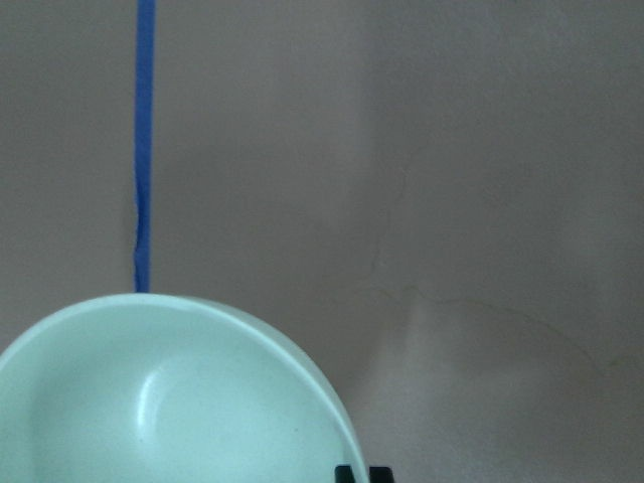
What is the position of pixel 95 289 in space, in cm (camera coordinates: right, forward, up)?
(-12.0, 24.6, -2.6)

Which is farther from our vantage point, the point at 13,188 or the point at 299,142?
the point at 13,188

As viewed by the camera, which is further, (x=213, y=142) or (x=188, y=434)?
(x=213, y=142)

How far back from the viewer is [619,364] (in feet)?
0.583

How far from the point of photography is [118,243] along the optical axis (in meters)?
0.238

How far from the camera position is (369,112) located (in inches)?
7.62

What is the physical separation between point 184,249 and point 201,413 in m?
0.078

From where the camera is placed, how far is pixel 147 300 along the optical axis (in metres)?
0.178

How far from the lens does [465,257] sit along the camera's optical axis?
190 millimetres

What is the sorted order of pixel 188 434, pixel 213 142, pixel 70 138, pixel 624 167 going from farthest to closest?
pixel 70 138, pixel 213 142, pixel 188 434, pixel 624 167

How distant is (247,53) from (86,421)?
16.9 cm

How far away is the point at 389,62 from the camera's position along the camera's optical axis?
189 millimetres

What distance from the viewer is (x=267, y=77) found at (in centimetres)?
20.5

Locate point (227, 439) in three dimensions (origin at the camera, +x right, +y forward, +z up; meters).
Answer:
(-0.039, 0.191, -0.082)

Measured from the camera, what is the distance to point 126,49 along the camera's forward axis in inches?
8.79

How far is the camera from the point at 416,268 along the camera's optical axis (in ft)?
0.643

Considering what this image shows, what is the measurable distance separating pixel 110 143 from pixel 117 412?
0.421 ft

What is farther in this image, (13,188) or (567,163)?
(13,188)

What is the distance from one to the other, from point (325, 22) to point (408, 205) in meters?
0.084

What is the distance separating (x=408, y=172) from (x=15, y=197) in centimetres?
21.3

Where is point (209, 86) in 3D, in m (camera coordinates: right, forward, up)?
(-0.052, 0.213, 0.071)

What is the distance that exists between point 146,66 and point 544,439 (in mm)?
242

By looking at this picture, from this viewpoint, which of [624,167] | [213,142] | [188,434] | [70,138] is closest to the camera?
[624,167]
